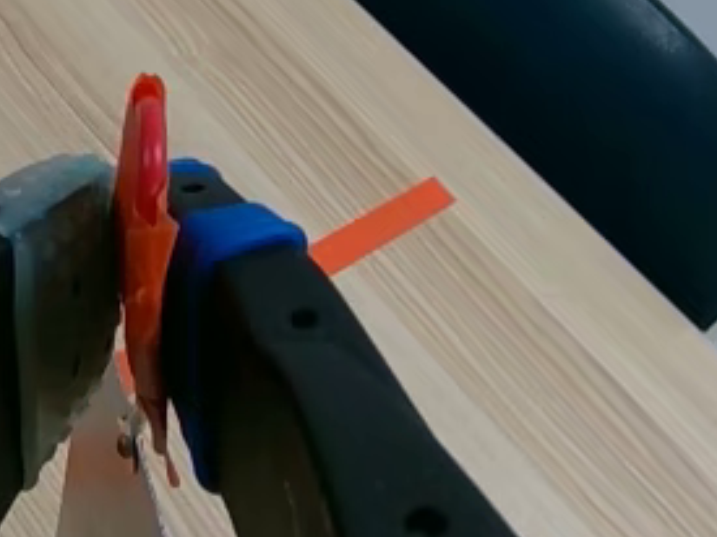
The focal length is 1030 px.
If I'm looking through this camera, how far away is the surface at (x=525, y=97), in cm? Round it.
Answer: It's roughly 64 cm from the lens.
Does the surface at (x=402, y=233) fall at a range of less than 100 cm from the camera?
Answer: yes
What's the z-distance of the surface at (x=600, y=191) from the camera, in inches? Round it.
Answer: Estimated at 25 in.
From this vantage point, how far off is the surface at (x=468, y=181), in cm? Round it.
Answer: Close to 59 cm.
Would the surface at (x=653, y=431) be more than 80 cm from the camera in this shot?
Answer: no
